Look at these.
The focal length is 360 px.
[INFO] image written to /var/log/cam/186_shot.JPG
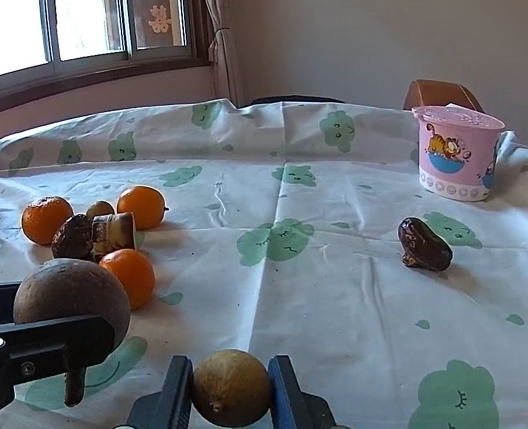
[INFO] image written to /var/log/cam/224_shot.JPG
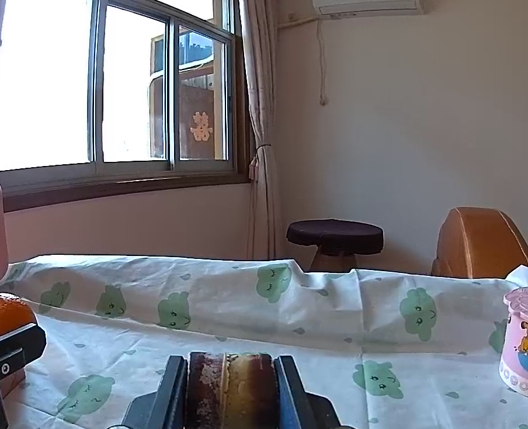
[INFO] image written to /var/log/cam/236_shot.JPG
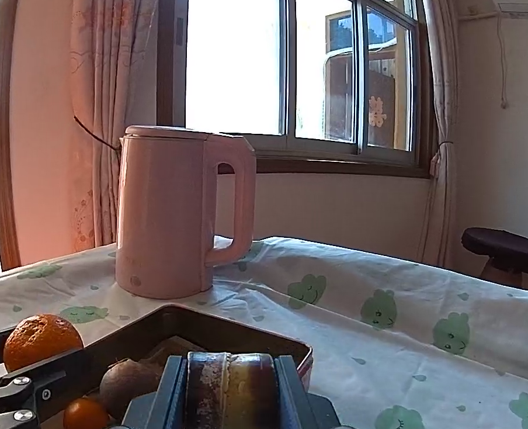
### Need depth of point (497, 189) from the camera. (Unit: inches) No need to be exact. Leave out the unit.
83

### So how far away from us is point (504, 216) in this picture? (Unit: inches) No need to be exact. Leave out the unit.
82

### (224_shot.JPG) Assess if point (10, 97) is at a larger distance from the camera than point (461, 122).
No

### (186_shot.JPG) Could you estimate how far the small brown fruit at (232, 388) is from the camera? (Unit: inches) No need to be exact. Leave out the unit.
4

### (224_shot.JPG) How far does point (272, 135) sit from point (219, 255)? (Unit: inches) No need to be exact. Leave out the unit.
36

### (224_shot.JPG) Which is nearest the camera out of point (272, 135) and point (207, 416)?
point (207, 416)

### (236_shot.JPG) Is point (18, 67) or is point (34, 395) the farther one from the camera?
point (18, 67)

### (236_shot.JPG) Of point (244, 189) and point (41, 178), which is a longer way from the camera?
point (41, 178)

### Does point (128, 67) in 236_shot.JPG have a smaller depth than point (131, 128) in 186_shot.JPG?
No

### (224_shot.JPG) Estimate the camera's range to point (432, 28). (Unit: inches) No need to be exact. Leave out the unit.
83

